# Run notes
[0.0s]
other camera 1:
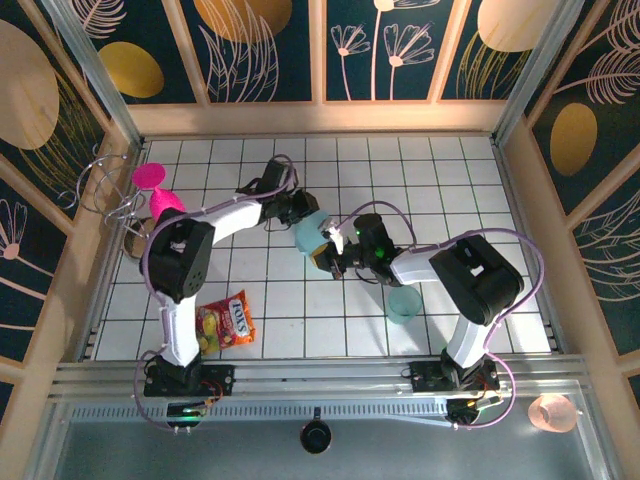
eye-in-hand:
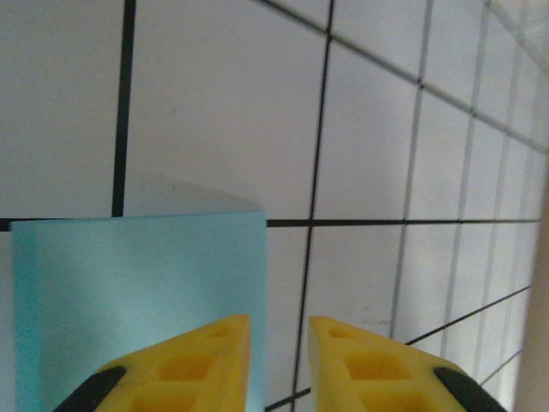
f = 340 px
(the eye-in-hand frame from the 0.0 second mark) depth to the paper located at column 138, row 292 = 128 mm
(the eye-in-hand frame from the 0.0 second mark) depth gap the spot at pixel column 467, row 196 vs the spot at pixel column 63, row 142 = 212 mm
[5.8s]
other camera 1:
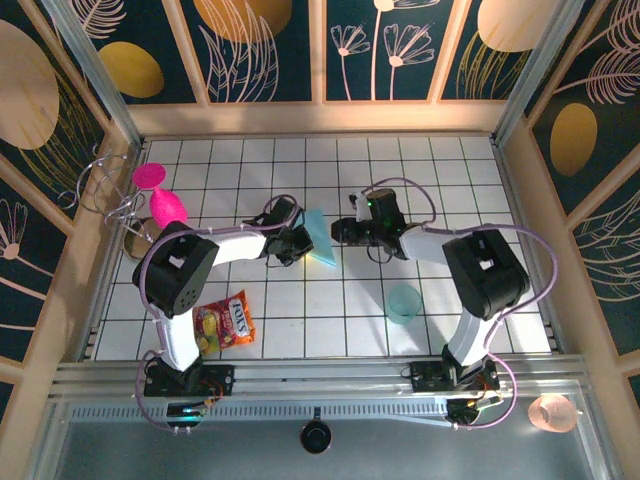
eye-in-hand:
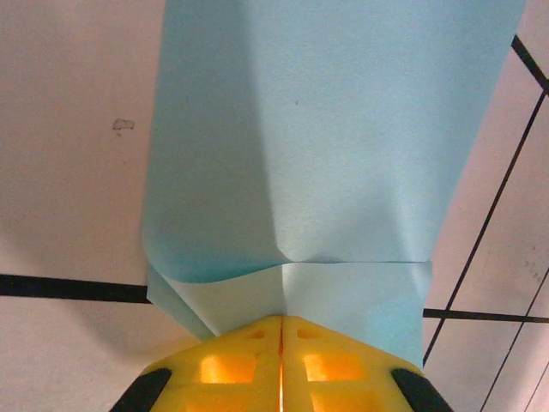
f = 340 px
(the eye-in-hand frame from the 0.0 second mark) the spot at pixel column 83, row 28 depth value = 107 mm
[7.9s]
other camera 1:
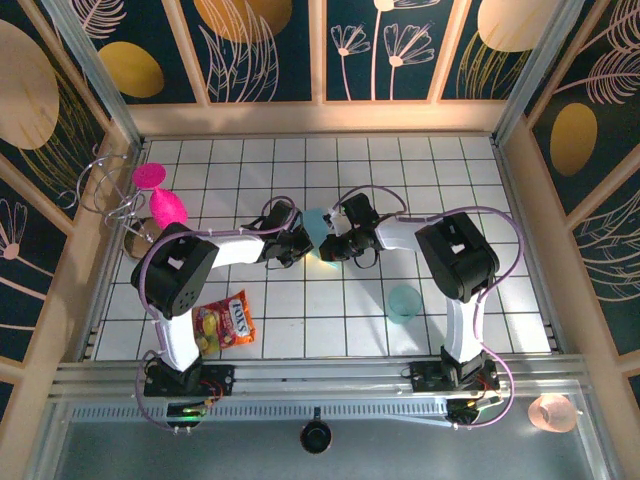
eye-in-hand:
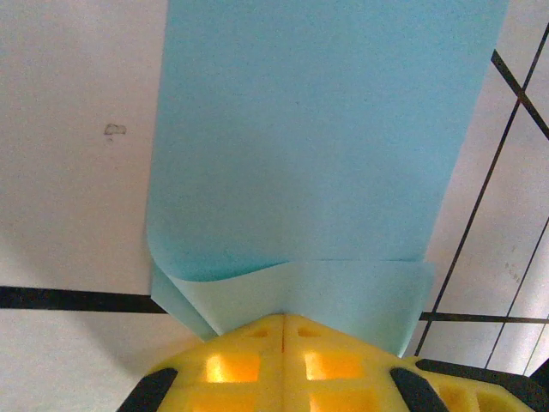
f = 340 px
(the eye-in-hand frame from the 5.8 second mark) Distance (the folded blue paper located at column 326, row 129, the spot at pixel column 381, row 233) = 40 mm
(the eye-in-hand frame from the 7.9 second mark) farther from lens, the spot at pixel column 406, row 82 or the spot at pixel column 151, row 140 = The spot at pixel column 406, row 82
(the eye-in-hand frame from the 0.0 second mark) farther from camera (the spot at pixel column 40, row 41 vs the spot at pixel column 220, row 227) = The spot at pixel column 220, row 227
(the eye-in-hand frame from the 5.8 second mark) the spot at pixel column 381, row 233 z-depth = 103 mm
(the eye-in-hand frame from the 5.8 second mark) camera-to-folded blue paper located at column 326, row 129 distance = 81 mm
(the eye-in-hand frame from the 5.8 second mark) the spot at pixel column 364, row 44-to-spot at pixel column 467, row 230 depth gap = 53 mm
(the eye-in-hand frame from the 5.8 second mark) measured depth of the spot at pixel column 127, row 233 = 64 mm
